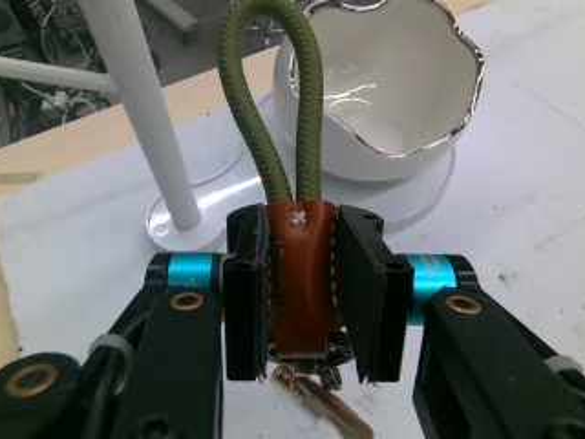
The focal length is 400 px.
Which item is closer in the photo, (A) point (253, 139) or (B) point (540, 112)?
(A) point (253, 139)

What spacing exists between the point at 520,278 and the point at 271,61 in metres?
0.31

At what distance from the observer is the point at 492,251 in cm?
28.9

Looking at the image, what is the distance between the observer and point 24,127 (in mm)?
1228

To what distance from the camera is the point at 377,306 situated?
0.248ft

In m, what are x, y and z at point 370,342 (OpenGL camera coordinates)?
(0.015, -0.024, -0.078)

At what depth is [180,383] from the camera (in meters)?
0.05

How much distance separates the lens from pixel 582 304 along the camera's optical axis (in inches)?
10.63

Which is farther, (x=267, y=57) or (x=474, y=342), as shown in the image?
(x=267, y=57)

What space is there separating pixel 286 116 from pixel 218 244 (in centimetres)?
9.9

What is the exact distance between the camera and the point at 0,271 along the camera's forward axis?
11.07 inches

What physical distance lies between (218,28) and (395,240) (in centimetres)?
155.0

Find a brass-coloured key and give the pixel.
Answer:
(324, 403)

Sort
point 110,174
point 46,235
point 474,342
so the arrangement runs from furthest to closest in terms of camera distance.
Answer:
point 110,174
point 46,235
point 474,342

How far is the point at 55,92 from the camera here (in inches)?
50.94

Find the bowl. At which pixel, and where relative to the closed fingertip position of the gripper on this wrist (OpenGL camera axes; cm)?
[386,90], offset (7.1, 10.7, -20.2)

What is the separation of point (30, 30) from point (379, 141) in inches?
53.88

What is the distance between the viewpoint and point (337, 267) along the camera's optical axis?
98 millimetres

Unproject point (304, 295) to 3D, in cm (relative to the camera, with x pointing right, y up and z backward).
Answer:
(0.3, -1.8, -9.4)

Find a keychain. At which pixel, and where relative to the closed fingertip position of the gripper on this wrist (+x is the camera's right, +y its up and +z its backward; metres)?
[297,266], offset (-0.001, -0.005, 0.018)
